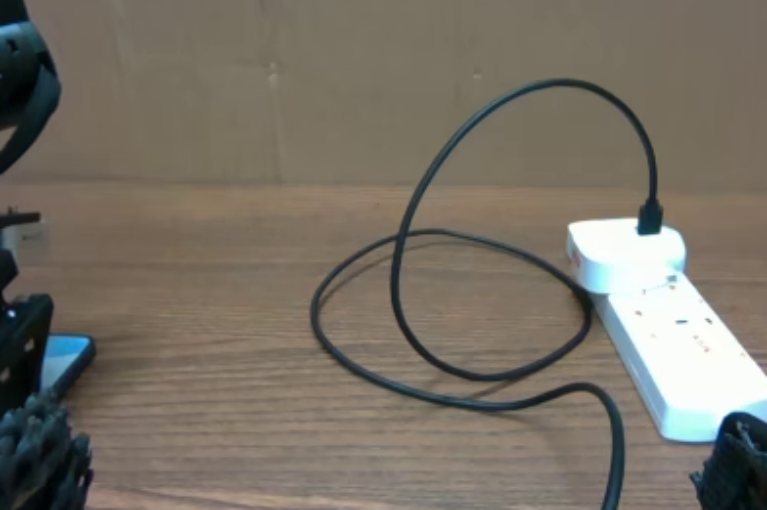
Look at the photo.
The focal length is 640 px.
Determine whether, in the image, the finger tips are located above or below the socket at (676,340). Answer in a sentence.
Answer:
In the image, the finger tips are below the socket at (676,340).
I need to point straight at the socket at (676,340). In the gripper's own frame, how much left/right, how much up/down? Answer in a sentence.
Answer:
The in-plane displacement from the gripper axis to the socket at (676,340) amounts to 15.3 cm to the right and 14.8 cm down.
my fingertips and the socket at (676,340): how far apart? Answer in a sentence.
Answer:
The fingertips are 31.2 cm from the socket at (676,340).
